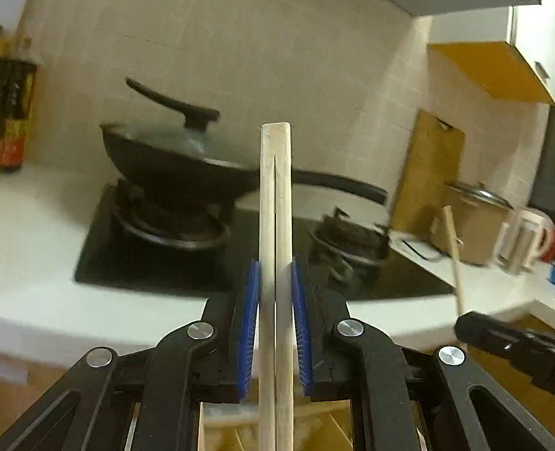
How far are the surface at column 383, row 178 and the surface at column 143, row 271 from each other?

0.912 meters

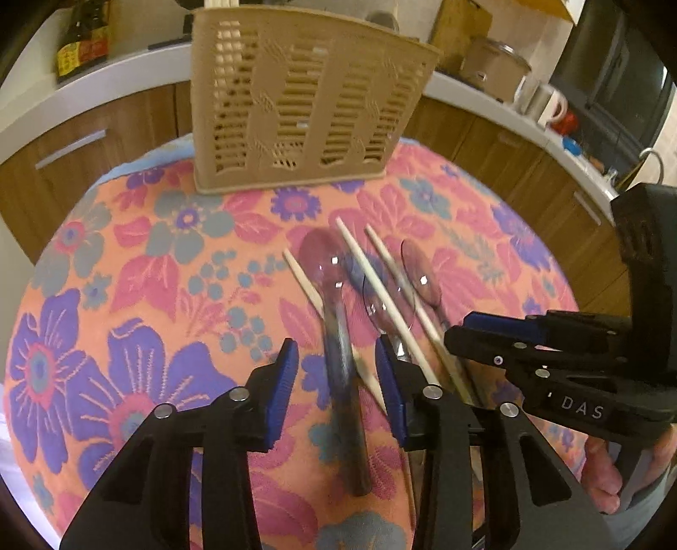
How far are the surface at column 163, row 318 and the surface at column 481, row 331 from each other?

0.180 meters

